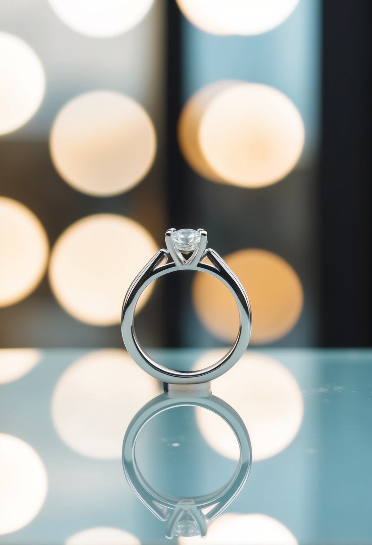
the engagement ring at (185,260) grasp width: 2.0cm
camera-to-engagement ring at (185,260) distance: 12.5cm
